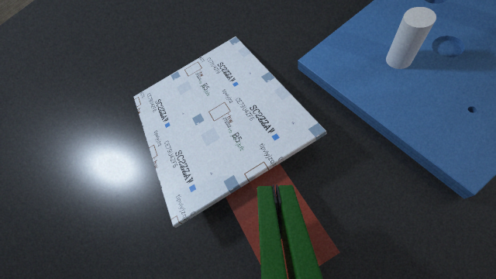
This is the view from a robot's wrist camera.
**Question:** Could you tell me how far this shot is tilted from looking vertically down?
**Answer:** 27 degrees

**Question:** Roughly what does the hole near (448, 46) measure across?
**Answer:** 2.0 cm

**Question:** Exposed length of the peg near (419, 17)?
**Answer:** 3.7 cm

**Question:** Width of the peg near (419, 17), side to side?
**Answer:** 1.7 cm

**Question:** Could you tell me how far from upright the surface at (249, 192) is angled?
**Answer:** 90 degrees

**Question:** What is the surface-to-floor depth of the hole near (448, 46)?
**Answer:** 0.4 cm

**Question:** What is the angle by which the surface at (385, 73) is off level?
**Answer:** 0 degrees

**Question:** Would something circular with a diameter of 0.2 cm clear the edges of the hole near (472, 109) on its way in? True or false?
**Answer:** True

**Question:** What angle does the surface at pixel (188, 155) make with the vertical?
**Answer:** 81 degrees

